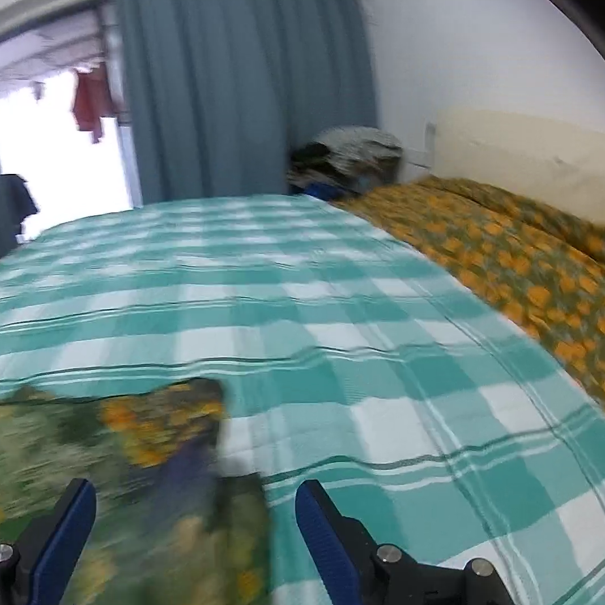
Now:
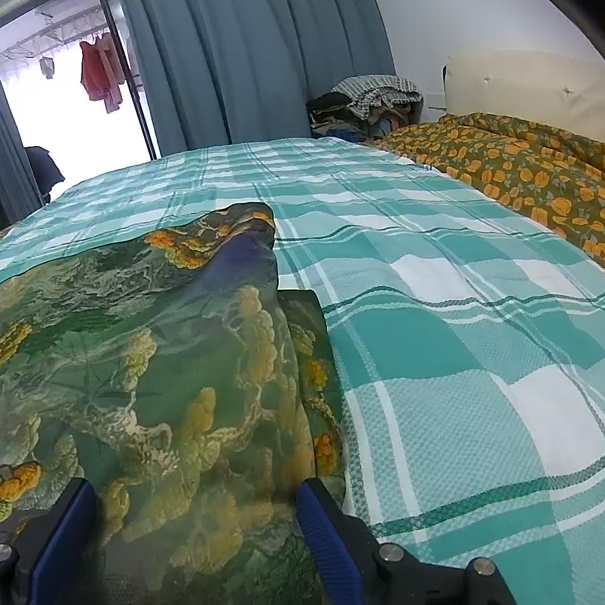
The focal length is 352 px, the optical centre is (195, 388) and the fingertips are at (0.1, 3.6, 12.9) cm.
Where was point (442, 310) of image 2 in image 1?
[391, 473]
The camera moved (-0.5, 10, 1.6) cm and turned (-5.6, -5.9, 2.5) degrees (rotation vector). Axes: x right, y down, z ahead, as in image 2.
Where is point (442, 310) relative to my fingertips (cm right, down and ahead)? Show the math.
In image 1: (391, 473)
Lens distortion: too large to triangulate
Estimated depth ≈ 21.4 cm
Right of the camera ≈ 18.8 cm
Down from the camera ≈ -6.0 cm
From the fingertips = (right, down, depth) − fingertips = (18.8, -6.0, 21.4) − (0.1, 3.6, 12.9) = (18.7, -9.6, 8.5) cm
Between the fingers? no
